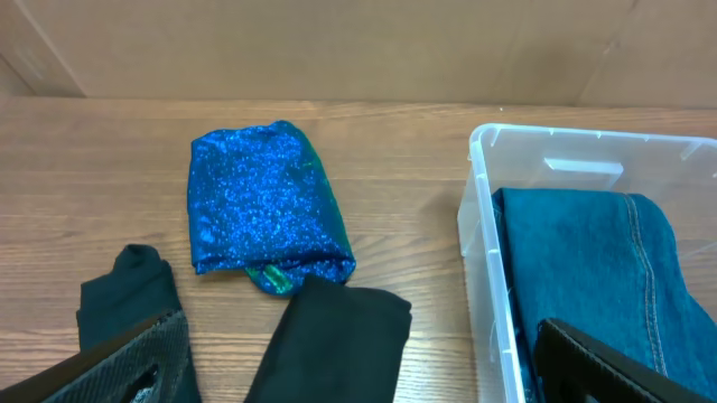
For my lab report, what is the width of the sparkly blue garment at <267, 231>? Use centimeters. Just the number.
16.5
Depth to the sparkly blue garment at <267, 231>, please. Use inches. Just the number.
15.6
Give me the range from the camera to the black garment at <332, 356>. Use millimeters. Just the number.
331
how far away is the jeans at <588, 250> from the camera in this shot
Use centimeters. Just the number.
36.6
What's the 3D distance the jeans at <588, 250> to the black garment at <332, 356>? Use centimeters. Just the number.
27.5
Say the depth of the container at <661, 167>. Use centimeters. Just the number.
40.0
